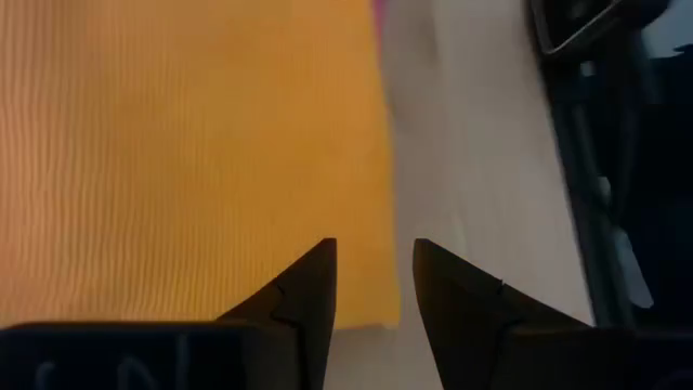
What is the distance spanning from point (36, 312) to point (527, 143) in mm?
217

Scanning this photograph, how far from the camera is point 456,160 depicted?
0.171m

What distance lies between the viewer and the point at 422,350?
0.147m

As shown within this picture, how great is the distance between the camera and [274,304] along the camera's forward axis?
0.065 m

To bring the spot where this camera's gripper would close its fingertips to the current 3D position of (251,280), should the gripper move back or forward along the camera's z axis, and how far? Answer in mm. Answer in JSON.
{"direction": "forward", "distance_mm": 26}

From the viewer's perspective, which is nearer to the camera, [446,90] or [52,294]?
[52,294]

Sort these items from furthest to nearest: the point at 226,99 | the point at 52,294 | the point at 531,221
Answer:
the point at 531,221 → the point at 226,99 → the point at 52,294

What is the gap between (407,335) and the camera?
14.8 cm

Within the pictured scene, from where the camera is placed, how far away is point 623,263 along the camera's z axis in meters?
0.168

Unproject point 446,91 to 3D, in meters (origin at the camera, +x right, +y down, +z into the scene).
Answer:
(0.050, -0.055, 0.180)

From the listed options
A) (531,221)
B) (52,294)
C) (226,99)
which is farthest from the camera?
(531,221)

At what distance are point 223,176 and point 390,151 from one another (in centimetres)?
7.6

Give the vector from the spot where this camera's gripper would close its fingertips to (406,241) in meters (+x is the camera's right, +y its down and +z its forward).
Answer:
(0.016, 0.000, 0.048)

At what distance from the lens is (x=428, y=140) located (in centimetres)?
17.2

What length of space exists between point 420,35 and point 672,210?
154mm

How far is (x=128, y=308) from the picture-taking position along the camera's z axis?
0.405 feet

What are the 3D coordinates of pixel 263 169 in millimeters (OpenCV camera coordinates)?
(-35, -12, 144)

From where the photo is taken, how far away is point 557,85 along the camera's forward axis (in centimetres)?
18.6

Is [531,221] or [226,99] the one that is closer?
[226,99]

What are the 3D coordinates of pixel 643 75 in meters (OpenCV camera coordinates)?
(0.127, -0.053, 0.149)

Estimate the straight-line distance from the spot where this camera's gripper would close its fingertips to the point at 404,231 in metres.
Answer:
0.052

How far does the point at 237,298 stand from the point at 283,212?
0.121 feet

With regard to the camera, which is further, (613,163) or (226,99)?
(613,163)

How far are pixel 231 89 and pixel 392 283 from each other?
10.6 centimetres

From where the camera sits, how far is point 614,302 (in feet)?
0.535

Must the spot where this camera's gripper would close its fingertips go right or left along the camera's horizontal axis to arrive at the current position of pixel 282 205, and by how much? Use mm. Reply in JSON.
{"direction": "left", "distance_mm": 37}

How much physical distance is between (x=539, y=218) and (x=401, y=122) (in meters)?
0.082
